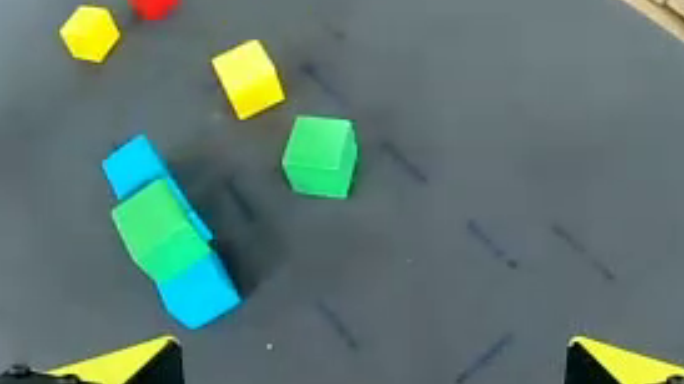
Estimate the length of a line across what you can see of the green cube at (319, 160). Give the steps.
True size ≈ 4.0 cm
Edge pixels: (315, 196), (324, 119)
Size in pixels = √((324 − 315)² + (196 − 119)²) = 78 px
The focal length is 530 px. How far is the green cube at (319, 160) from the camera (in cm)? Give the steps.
Depth = focal length × true size / size in pixels = 530 × 4.0 / 78 = 27.2 cm
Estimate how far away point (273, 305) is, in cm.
24.8
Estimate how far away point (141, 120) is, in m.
0.318
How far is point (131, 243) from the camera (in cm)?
20.3
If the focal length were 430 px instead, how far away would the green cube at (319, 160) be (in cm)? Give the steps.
Depth = focal length × true size / size in pixels = 430 × 4.0 / 78 = 22.1 cm
